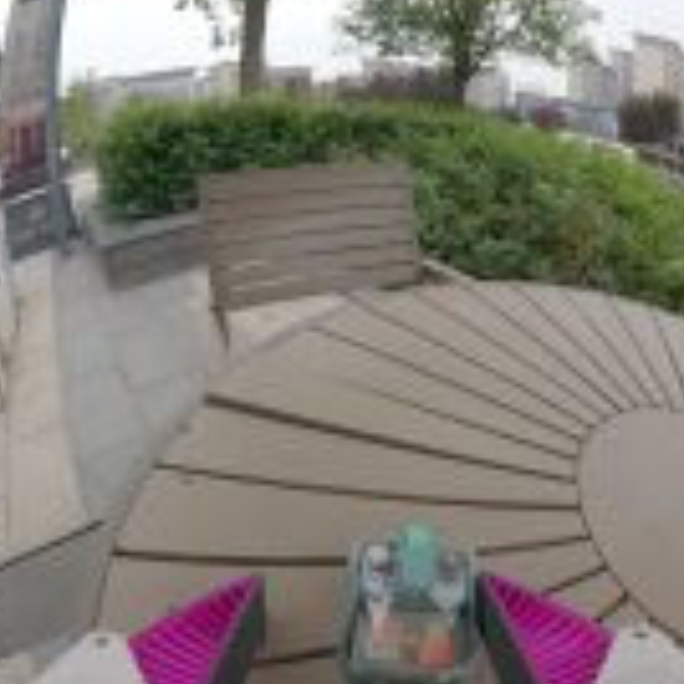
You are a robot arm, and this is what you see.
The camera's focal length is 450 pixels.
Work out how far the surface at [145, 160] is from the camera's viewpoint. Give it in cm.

~267.1 centimeters

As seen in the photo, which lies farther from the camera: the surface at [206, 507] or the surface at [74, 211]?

the surface at [74, 211]

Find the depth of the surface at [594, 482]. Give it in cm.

~24.9 centimeters

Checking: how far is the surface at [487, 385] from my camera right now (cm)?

~35.1 centimeters

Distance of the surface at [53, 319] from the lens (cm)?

~242.2 centimeters

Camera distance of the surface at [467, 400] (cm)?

~33.1 centimeters

